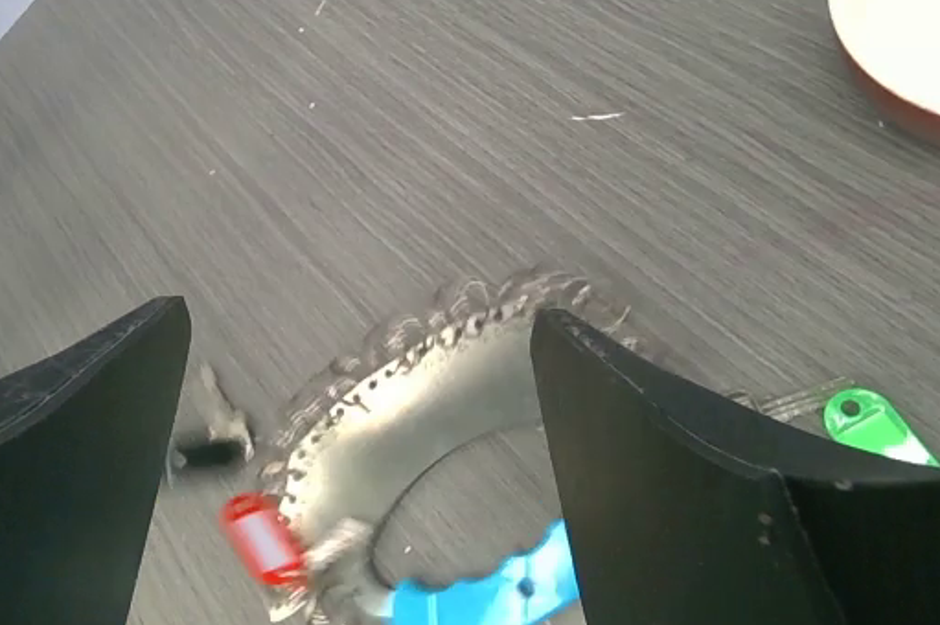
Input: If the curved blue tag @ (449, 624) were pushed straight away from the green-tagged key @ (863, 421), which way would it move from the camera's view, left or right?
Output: left
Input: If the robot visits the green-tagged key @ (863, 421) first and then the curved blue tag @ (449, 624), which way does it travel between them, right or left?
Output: left
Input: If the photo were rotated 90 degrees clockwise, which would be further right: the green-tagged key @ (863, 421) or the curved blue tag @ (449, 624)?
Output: the green-tagged key
